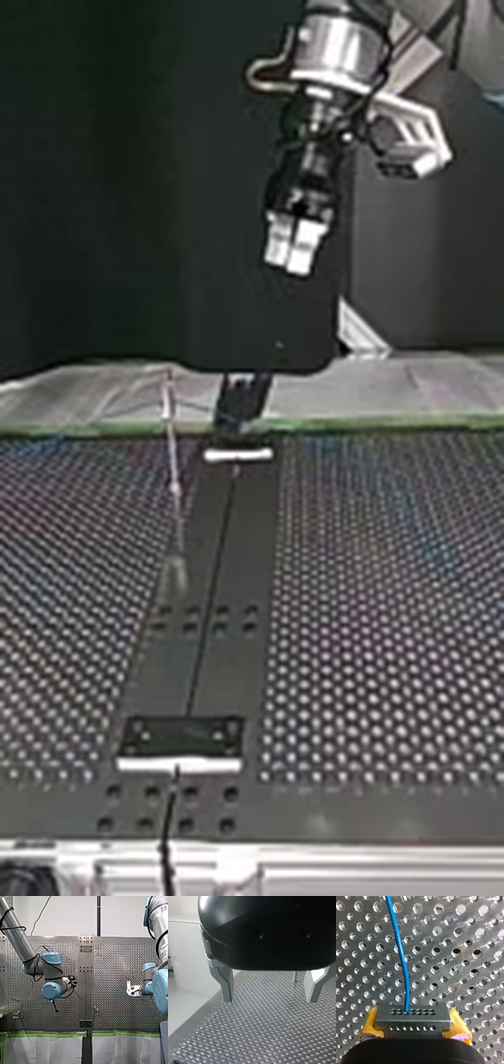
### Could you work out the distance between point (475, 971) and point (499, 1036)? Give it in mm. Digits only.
86

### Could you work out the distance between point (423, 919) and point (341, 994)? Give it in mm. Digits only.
138

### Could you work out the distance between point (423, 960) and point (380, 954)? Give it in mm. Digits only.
47

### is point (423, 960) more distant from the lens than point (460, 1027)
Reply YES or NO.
YES

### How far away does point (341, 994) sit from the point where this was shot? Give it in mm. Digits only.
260

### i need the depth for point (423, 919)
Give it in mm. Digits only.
207

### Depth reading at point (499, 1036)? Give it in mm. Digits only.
247

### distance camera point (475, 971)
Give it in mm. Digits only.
220

